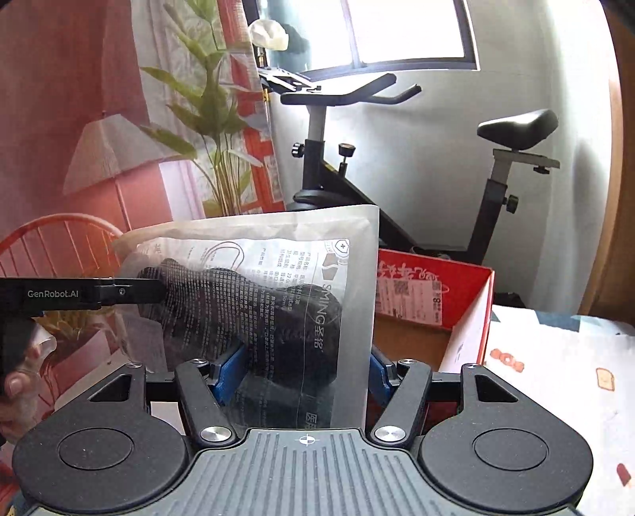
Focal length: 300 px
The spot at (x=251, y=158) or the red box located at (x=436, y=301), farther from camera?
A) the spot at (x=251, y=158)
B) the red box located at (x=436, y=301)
A) the spot at (x=251, y=158)
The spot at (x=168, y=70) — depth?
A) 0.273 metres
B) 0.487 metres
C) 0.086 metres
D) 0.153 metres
B) 0.487 metres
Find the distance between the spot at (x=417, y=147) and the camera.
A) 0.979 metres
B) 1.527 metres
A) 0.979 metres
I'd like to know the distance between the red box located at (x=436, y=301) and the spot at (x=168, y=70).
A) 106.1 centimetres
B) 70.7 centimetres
B) 70.7 centimetres
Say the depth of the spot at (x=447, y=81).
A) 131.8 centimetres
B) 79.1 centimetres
B) 79.1 centimetres
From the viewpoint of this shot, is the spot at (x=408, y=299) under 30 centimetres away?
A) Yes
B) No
B) No
